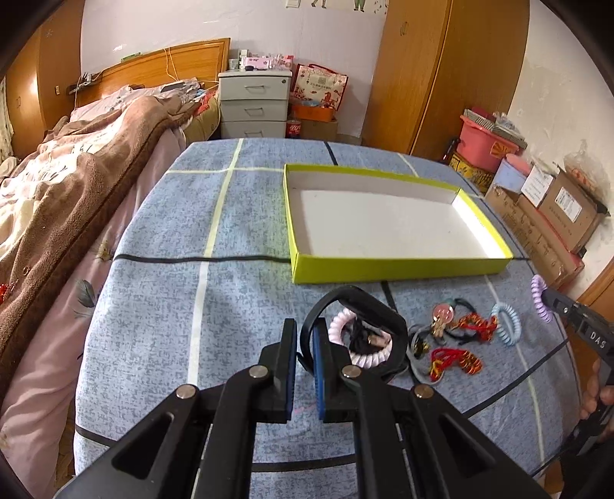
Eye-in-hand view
checking depth order, pixel [145, 148] or pixel [400, 402] nearer the camera? Pixel [400, 402].
Figure out whether pixel [485, 244] or pixel [377, 390] is nearer the camera. Pixel [377, 390].
Which has the larger depth value, pixel [181, 367] or pixel [215, 266]? Pixel [215, 266].
